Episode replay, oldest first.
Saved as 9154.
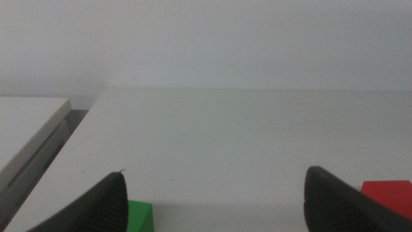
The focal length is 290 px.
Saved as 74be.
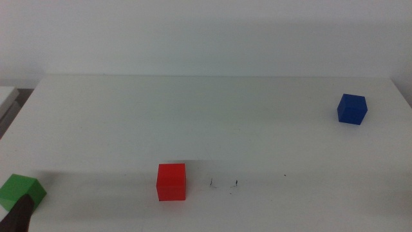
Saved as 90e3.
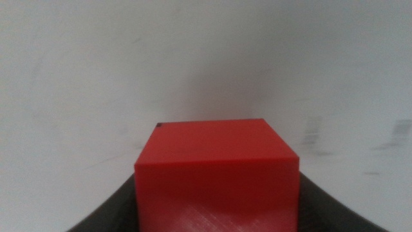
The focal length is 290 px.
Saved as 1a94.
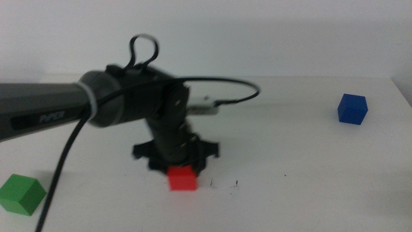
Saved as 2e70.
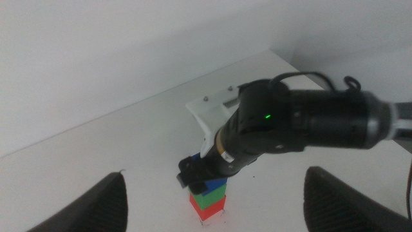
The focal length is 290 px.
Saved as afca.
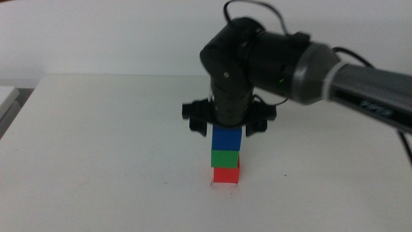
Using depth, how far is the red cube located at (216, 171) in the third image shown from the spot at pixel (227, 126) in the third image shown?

I get 46 mm.

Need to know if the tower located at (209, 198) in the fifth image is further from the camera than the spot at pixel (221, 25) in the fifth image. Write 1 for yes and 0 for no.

0

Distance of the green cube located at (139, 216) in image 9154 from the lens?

Depth: 267 mm.

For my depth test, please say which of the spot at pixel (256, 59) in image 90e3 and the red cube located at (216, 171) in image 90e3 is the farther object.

Farther: the spot at pixel (256, 59) in image 90e3

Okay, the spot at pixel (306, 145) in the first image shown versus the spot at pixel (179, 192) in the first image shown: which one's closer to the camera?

Looks like the spot at pixel (179, 192) in the first image shown.

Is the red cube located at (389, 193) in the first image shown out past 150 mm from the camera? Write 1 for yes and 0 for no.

1

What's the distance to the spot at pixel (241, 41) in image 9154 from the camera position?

I'd say 610 mm.

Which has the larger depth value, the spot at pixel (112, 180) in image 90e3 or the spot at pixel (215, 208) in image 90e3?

The spot at pixel (112, 180) in image 90e3, I'd say.

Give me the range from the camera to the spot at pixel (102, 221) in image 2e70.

The camera is 92 mm from the spot at pixel (102, 221) in image 2e70.

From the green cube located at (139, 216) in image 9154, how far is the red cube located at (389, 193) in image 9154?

The distance is about 246 mm.

